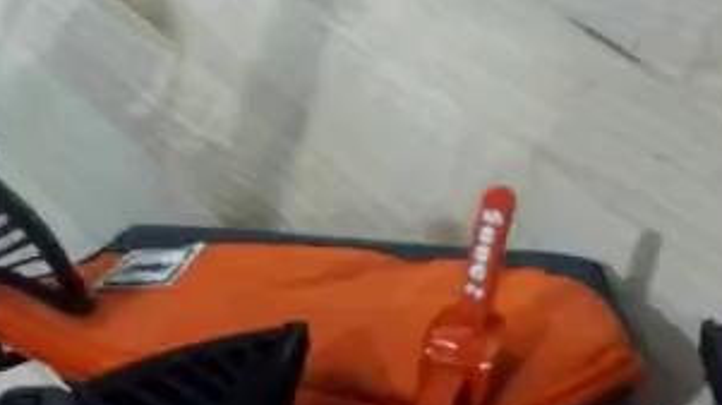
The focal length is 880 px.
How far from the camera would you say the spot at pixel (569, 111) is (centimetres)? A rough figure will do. The spot at pixel (569, 111) has a depth from the camera of 29 centimetres.
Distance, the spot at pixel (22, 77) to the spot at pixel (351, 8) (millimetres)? A string stretched from the spot at pixel (22, 77) to the spot at pixel (351, 8) would measure 183 millimetres.
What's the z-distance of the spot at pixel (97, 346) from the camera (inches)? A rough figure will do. From the viewpoint of this photo, the spot at pixel (97, 346) is 10 inches away.
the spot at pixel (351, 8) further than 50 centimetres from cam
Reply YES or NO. NO.
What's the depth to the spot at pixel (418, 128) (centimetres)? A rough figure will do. The spot at pixel (418, 128) lies at roughly 32 centimetres from the camera.
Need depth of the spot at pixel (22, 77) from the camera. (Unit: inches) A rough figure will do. Seen from the camera, the spot at pixel (22, 77) lies at a depth of 18 inches.
